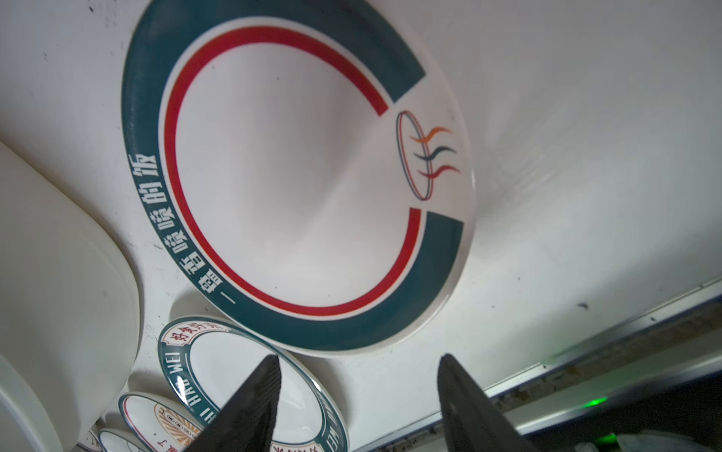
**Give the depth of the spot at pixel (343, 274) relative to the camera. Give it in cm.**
14.8 cm

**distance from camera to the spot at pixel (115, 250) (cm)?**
19.1 cm

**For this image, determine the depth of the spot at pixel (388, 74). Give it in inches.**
3.7 in

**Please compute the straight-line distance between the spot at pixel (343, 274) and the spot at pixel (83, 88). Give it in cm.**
18.1 cm

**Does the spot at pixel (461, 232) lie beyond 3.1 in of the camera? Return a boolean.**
True

